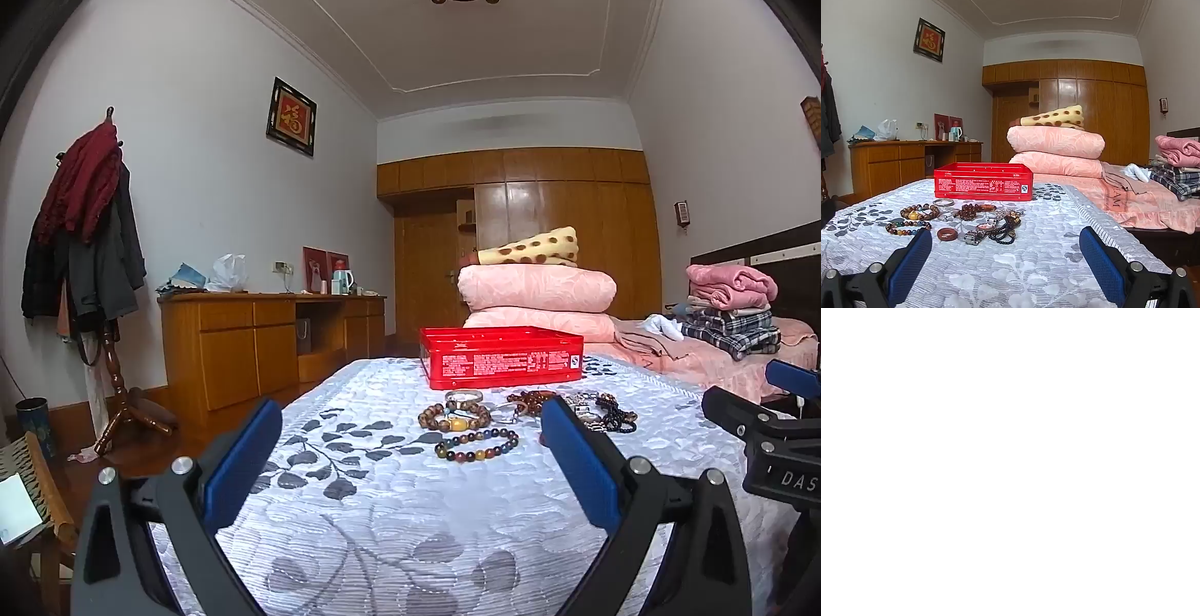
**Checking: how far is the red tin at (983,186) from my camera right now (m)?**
0.42

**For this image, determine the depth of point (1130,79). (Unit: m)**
3.00

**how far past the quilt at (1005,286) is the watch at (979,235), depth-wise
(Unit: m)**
0.10

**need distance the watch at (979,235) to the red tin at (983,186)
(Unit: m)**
0.19

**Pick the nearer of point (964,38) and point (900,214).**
point (900,214)

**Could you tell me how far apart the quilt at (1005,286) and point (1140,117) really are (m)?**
3.96

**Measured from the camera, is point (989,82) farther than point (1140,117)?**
yes

